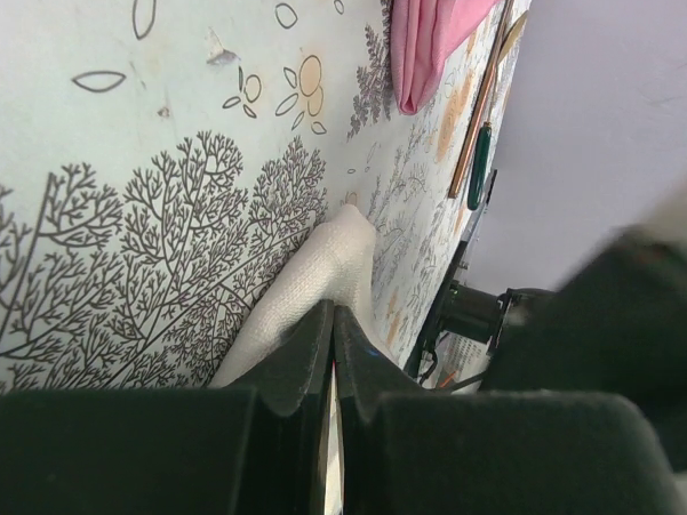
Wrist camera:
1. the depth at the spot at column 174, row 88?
2.8 inches.
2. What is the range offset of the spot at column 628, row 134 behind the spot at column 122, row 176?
21.3 inches.
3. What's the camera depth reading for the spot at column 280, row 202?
4.5 inches.
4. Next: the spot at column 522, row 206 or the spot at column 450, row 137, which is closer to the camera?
The spot at column 450, row 137.
